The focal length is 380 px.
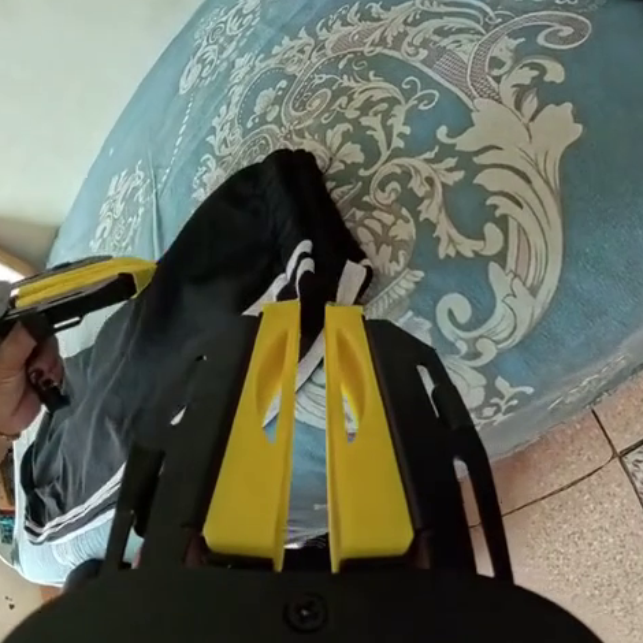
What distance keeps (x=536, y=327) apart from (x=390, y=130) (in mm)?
185

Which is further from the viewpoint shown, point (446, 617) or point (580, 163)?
point (580, 163)

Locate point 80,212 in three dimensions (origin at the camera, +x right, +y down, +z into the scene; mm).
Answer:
(-716, -323, 978)

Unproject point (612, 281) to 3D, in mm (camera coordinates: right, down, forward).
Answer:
(159, -21, 175)

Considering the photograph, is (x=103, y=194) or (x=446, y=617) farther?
(x=103, y=194)

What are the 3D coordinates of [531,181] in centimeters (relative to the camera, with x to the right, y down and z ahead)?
(12.6, -8.2, 20.1)

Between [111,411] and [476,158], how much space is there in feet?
1.65

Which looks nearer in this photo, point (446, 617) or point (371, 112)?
point (446, 617)

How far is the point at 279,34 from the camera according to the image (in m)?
0.44

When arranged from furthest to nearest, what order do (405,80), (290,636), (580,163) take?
(405,80), (580,163), (290,636)

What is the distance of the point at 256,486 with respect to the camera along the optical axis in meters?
0.07

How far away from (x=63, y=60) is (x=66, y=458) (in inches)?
38.62

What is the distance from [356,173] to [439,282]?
0.12 metres

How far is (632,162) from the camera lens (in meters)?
0.16

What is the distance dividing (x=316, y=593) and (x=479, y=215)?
0.22 meters

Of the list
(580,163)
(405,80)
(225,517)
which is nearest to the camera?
(225,517)

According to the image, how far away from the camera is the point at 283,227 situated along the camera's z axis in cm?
27.3

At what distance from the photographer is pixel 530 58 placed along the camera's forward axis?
207 millimetres

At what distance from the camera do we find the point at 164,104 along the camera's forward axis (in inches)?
26.92

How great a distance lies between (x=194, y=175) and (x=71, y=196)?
0.89 metres

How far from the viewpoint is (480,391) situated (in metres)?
0.23

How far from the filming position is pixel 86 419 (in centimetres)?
55.0

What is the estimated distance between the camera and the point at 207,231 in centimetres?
31.2
